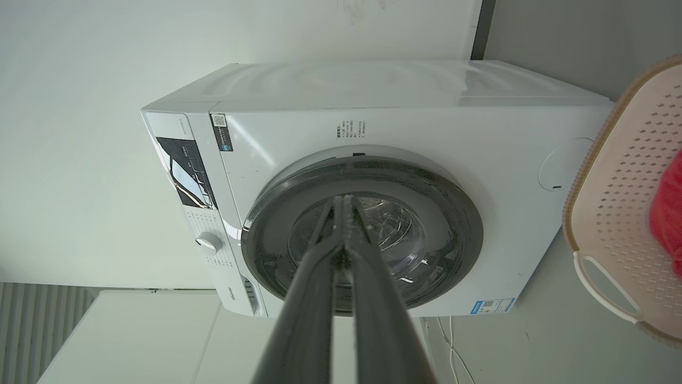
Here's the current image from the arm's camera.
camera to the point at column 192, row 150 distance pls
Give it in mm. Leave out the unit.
479
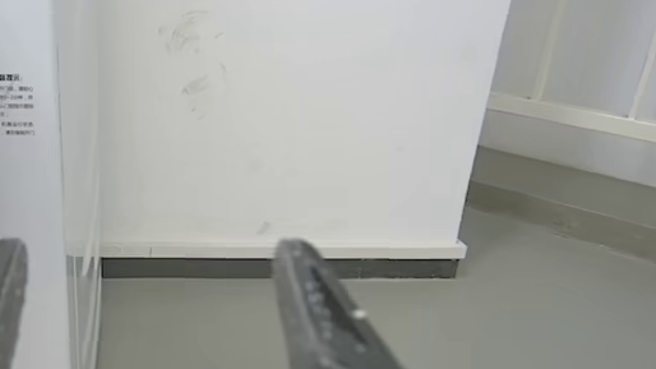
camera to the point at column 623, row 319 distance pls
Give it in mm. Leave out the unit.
1281
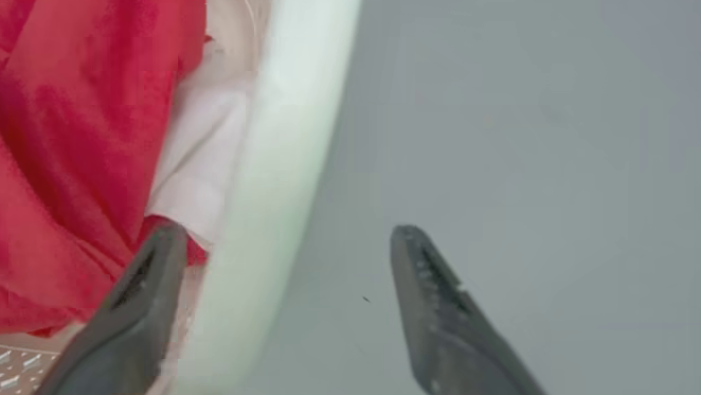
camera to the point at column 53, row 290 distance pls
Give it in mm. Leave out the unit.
156
